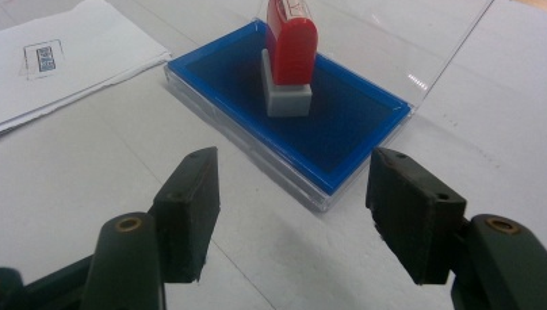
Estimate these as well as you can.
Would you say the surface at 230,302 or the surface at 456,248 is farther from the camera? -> The surface at 230,302 is deeper.
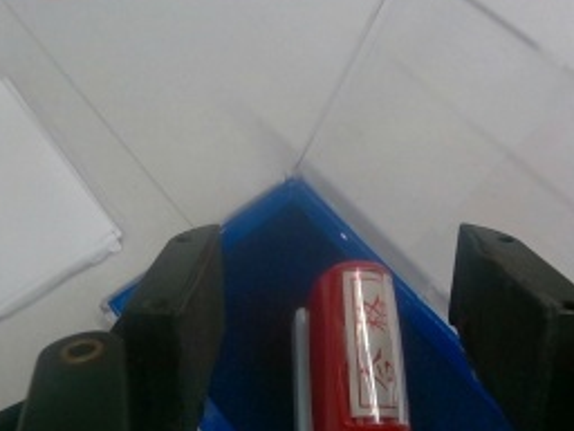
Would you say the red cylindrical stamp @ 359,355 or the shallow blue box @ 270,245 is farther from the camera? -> The shallow blue box is deeper.
